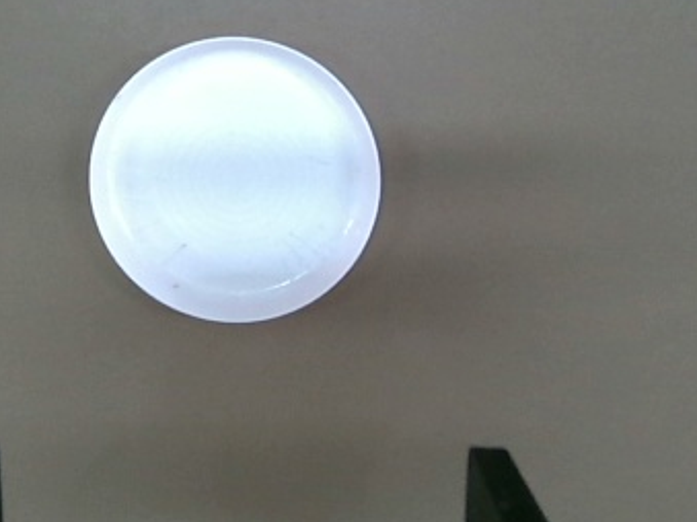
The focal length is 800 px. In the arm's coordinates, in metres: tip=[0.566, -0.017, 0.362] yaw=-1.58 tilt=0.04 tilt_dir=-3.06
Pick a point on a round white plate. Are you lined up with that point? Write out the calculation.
Round white plate: at (237, 179)
Spot straight below the gripper: (269, 183)
Offset right in the picture ≈ -0.020 m
Offset up in the picture ≈ 0.003 m
Picture right, in the arm's axes = (cos(yaw), sin(yaw)) = (cos(-1.58), sin(-1.58)) = (-0.009, -1.000)
Picture up, in the arm's axes = (-sin(yaw), cos(yaw)) = (1.000, -0.009)
Move = offset right · picture right + offset up · picture up = -0.020 · (-0.009, -1.000) + 0.003 · (1.000, -0.009) = (0.003, 0.020) m
Goal = tip + move = (0.566, -0.017) + (0.003, 0.020) = (0.569, 0.003) m
Length of the move = √(0.003² + 0.020²) = 0.02022 m
Lined up (within 0.02 m)? 0.02022 ≥ 0.02, so no
